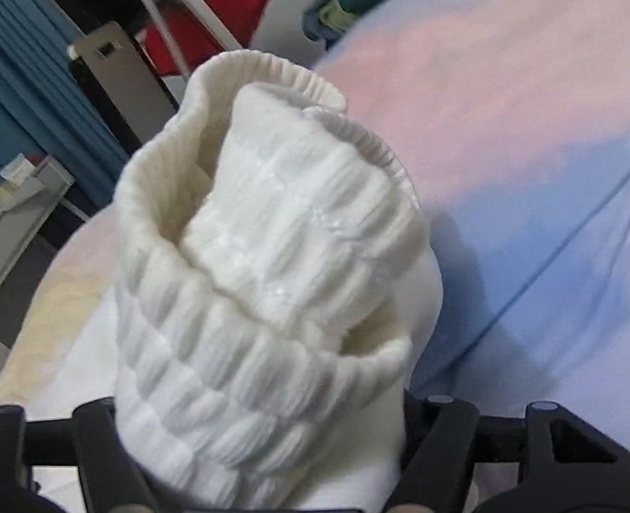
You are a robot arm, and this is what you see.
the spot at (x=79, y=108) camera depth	1.67 m.
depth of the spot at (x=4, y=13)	1.47 m.
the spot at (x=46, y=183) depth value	1.71 m.
